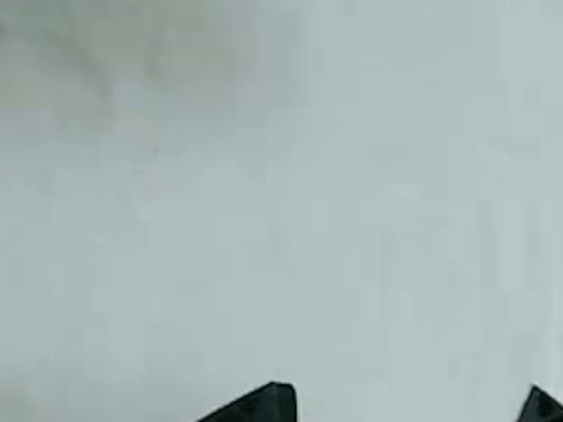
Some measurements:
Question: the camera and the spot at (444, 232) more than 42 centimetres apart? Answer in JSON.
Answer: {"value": false}

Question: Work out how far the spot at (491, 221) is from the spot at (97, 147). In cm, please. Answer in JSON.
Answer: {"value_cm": 9.1}

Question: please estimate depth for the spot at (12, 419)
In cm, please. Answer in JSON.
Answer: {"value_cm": 21.3}

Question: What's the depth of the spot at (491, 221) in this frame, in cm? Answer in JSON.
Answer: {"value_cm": 19.7}

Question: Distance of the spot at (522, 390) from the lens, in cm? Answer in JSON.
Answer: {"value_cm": 20.6}

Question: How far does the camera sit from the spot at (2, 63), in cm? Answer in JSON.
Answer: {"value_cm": 19.5}

